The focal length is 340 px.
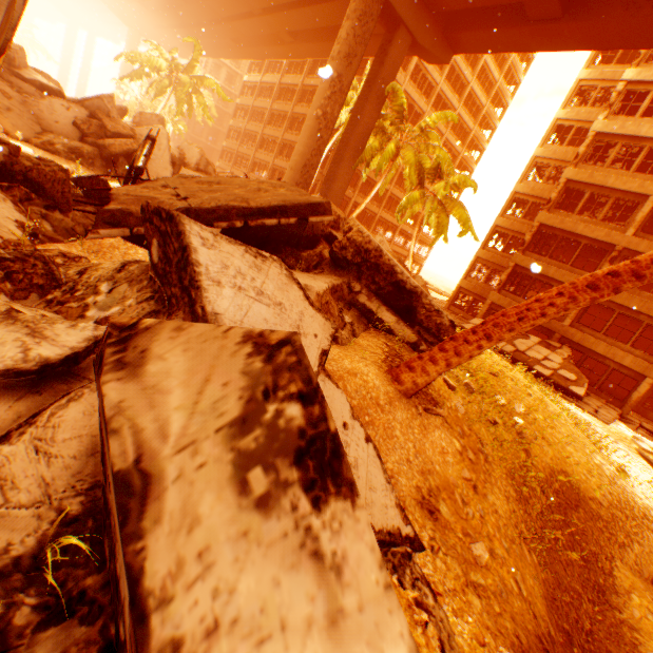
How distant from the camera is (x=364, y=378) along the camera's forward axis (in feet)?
15.4

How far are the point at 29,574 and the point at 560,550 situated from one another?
8681 millimetres

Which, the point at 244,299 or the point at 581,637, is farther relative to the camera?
the point at 581,637

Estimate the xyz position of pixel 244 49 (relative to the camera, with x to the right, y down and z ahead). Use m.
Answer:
(-9.37, -31.62, 38.78)

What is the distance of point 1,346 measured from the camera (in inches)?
70.9

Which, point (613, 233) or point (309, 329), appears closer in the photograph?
point (309, 329)

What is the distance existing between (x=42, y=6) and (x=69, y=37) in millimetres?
18276

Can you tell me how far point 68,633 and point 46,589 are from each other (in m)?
0.20

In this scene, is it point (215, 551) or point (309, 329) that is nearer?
point (215, 551)

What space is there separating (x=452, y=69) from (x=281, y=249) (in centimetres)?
4586

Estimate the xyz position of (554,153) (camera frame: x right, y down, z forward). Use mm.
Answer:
(18373, -13929, 27283)

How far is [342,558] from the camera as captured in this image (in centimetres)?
80

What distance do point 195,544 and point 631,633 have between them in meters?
10.6

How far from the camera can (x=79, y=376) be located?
2.04 m

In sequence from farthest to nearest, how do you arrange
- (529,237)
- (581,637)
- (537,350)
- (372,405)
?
(529,237) > (537,350) > (581,637) > (372,405)

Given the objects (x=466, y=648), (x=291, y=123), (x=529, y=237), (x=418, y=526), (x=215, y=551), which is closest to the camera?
(x=215, y=551)

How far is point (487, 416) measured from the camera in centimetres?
664

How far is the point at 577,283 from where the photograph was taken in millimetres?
4162

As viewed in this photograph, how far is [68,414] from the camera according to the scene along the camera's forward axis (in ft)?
5.68

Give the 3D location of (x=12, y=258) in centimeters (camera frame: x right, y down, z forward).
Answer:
(-266, -57, 287)

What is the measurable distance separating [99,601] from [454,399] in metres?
6.12

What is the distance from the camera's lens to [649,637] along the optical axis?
22.6 ft

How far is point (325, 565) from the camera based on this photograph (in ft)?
2.54
